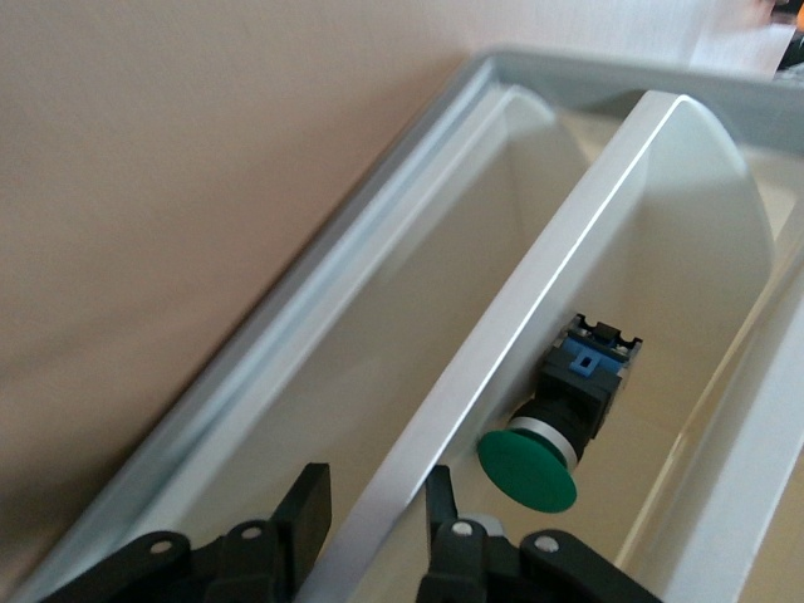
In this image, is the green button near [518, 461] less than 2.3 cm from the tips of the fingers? No
